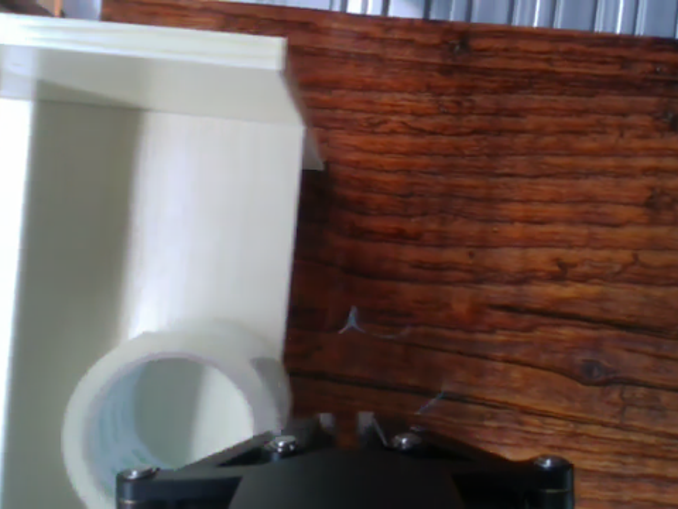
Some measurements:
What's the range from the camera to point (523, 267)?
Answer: Approximately 0.609 meters
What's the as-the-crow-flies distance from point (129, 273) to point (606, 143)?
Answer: Approximately 0.460 meters
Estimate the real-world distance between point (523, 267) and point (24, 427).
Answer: Approximately 0.437 meters
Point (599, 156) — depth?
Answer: Approximately 0.603 meters
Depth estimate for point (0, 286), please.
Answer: Approximately 0.358 meters
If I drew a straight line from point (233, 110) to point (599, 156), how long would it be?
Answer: Approximately 0.410 meters
